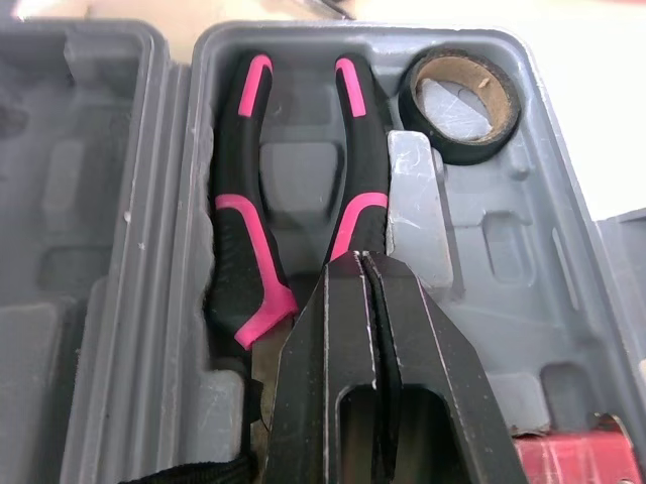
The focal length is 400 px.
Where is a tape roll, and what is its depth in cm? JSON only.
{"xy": [458, 154], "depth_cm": 13.1}
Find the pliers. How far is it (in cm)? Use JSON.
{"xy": [232, 202], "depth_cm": 11.1}
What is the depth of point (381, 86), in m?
0.141
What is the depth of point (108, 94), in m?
0.130
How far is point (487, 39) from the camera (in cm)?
13.9
